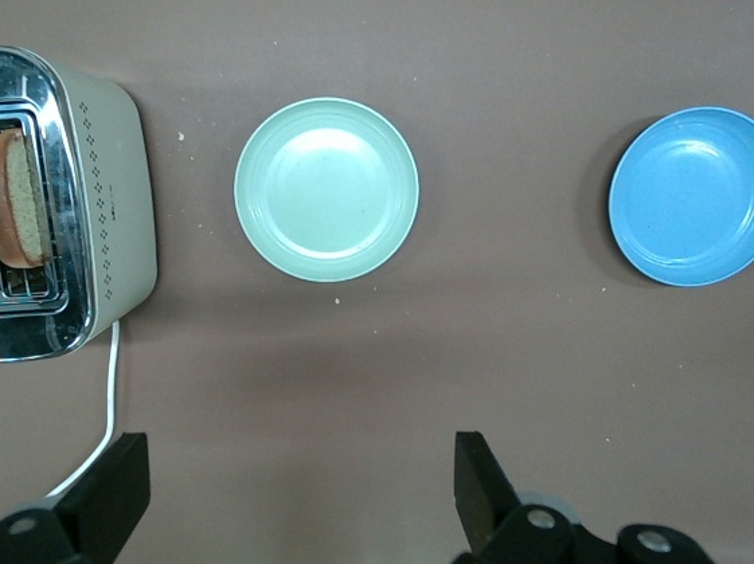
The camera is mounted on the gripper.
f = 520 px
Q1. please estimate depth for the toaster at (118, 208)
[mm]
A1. 479 millimeters

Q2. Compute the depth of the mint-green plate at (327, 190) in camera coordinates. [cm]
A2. 58.1 centimeters

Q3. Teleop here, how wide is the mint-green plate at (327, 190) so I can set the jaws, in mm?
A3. 200 millimeters

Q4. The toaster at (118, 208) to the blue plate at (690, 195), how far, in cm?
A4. 61.3 centimeters

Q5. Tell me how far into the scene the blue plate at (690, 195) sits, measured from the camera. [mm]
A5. 587 millimeters

